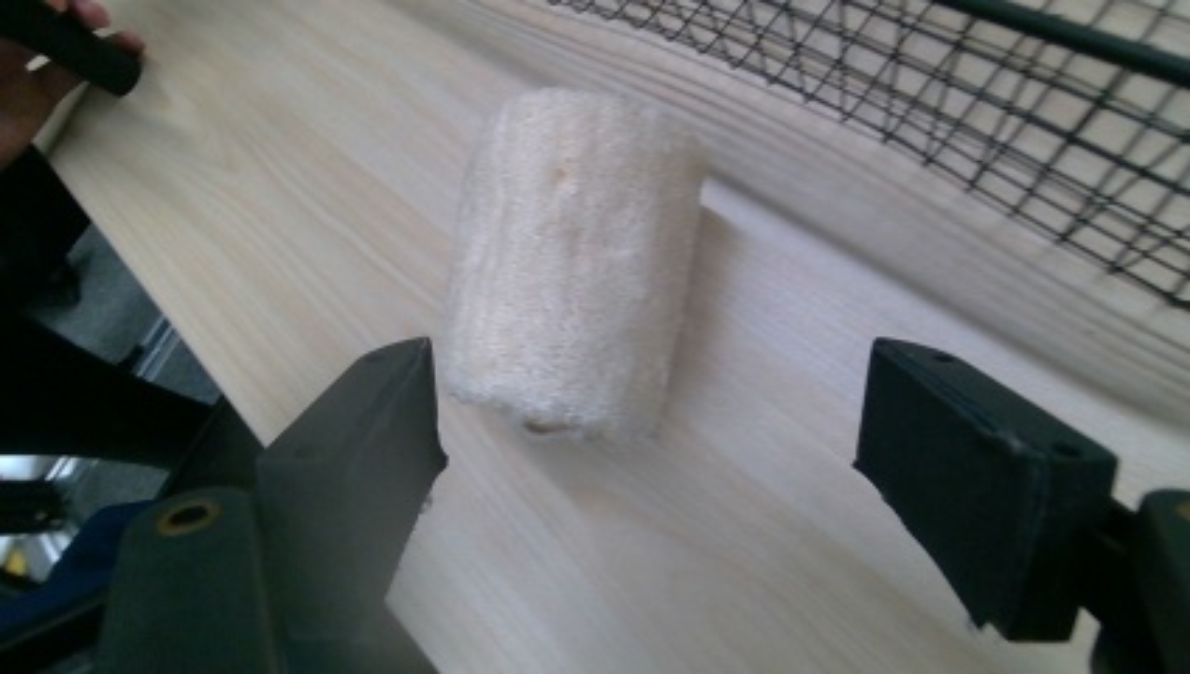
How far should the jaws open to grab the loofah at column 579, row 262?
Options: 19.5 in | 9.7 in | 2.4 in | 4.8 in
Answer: 2.4 in
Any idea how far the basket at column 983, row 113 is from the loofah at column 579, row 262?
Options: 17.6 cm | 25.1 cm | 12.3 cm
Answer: 12.3 cm
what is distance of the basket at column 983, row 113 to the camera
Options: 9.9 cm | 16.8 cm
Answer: 16.8 cm
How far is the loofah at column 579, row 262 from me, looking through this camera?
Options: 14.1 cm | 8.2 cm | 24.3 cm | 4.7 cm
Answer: 14.1 cm
